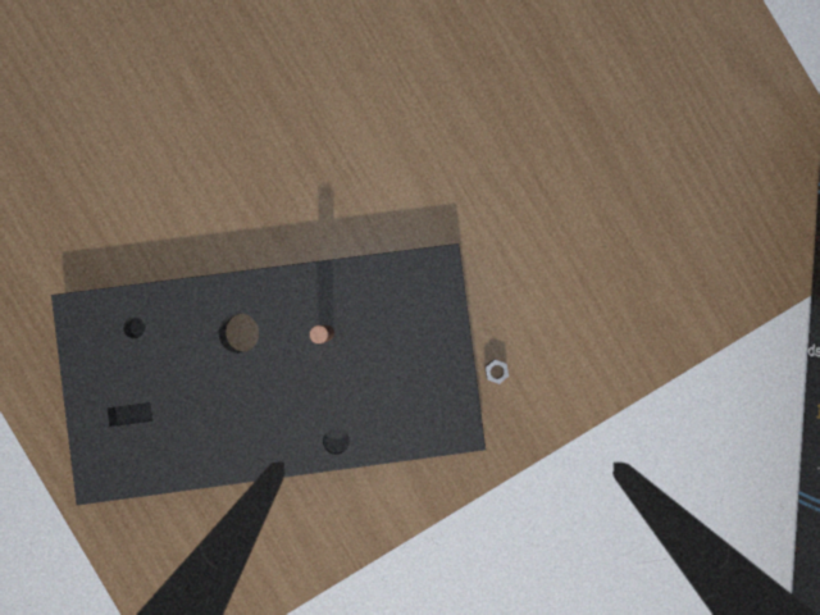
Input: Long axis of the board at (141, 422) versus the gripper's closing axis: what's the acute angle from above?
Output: ~7 deg
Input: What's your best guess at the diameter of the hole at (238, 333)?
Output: ~0.02 m
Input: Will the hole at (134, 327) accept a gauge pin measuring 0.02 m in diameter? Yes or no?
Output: no
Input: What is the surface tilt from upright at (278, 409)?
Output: ~90 deg
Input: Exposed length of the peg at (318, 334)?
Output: ~0.02 m
